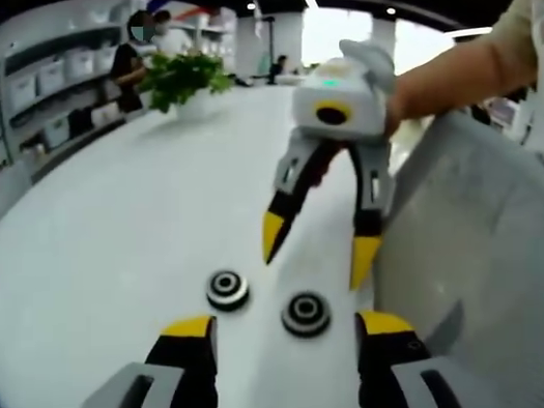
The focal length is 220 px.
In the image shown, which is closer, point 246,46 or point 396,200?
point 396,200

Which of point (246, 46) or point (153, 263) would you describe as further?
point (246, 46)

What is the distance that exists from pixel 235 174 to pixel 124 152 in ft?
1.55

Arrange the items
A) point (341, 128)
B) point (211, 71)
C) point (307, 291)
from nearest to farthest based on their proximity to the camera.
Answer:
point (341, 128)
point (307, 291)
point (211, 71)

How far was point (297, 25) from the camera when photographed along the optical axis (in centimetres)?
362.6

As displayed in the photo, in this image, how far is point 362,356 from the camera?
7.0 centimetres

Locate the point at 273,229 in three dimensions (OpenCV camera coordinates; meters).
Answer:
(0.001, 0.023, 0.200)

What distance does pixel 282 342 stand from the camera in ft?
0.55

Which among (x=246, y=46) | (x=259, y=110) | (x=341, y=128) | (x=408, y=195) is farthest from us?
(x=246, y=46)

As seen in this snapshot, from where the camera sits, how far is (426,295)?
178mm

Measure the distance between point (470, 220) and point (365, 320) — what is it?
18.6 centimetres

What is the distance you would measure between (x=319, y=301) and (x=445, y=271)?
142mm

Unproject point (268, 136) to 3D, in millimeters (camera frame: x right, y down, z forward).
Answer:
(-9, -185, 581)

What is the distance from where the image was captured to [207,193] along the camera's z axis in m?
0.36

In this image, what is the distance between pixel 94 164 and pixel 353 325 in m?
0.82

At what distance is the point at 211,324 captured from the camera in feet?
0.31

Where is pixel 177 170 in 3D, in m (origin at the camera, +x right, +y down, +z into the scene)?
(-0.204, -0.074, 0.442)

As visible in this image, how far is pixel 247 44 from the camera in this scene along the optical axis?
3.78 m

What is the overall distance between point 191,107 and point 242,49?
14.153ft

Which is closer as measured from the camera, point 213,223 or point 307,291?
point 307,291

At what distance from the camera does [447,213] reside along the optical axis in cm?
19.6

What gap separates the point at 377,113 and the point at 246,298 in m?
0.20

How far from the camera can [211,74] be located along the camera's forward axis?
2.201 feet
